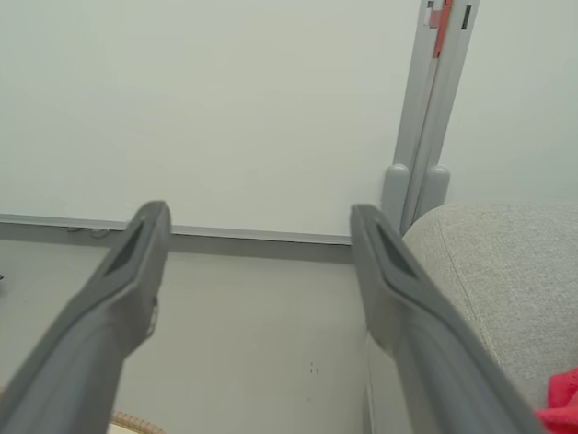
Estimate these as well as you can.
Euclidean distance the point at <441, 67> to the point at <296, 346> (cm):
49.2
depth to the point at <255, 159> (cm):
79.2
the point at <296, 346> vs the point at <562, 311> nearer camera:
point at <562, 311>
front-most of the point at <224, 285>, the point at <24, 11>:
point at <24, 11>
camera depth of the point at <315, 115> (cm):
74.9
